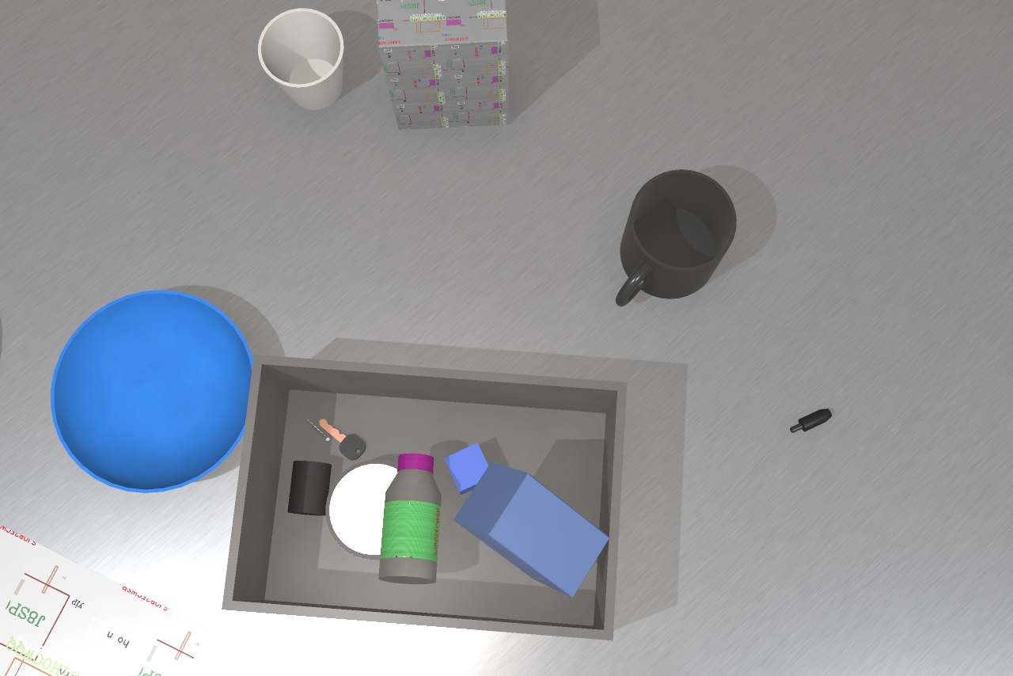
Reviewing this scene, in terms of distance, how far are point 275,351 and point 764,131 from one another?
0.503 m

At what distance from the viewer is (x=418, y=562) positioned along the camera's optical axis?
3.010 feet

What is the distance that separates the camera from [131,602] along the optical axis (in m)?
0.999

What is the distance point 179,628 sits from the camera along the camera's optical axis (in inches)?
39.13

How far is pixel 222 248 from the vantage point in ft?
3.506

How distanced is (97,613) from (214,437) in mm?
179

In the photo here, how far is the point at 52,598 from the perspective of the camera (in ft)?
3.281

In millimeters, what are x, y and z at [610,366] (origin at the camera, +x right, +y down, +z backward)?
(94, 25, -1042)

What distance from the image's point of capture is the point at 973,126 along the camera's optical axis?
109.1 cm

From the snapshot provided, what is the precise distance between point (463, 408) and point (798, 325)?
1.031 ft

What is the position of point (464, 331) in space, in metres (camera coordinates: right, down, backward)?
(-0.038, -0.006, -1.050)

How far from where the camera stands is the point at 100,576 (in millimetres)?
1004

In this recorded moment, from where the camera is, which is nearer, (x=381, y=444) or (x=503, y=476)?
(x=503, y=476)

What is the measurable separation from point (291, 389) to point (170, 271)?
16.2 cm

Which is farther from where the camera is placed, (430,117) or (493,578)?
(430,117)

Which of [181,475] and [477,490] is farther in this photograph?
[181,475]

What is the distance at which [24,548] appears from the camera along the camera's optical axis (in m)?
1.010
